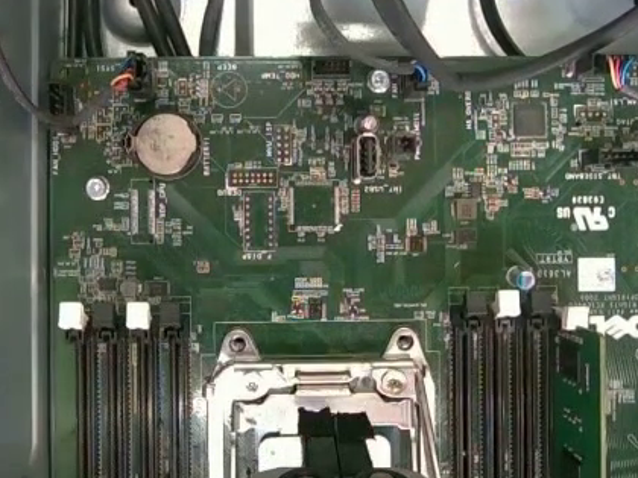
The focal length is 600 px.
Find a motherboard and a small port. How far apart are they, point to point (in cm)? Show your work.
Motherboard: at (532, 275), depth ≈ 19.7 cm
Small port: at (366, 155), depth ≈ 19.3 cm
Difference across the image ≈ 6.7 cm
Depth difference = 19.7 - 19.3 = 0.4 cm
Distance = sqrt(difference across the image^2 + depth difference^2) = sqrt(6.7^2 + 0.4^2) = 6.7 cm
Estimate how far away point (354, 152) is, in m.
0.197
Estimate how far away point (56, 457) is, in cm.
19.9
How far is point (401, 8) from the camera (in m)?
0.152
